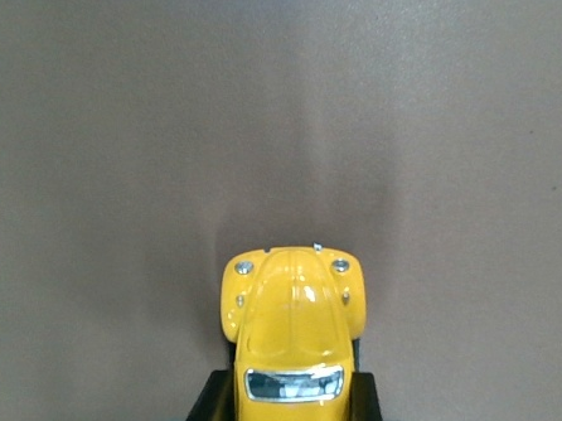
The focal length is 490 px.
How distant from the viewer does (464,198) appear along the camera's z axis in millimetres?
170

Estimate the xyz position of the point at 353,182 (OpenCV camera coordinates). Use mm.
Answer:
(26, -10, 171)

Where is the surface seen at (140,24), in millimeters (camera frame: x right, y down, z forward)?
(-47, -62, 169)

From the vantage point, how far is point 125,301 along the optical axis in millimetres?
178

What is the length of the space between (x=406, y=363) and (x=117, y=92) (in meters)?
0.140

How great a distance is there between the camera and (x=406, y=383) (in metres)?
0.176

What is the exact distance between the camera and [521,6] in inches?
6.43

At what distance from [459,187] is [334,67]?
0.061 metres

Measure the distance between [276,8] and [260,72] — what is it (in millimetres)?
22

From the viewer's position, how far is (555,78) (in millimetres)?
165

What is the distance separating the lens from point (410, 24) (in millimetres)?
165

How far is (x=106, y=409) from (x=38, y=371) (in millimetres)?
28

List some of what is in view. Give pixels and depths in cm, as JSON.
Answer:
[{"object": "beetle car", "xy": [291, 402], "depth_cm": 13.9}]

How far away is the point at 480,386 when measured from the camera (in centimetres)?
17.5

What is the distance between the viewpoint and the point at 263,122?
170 mm
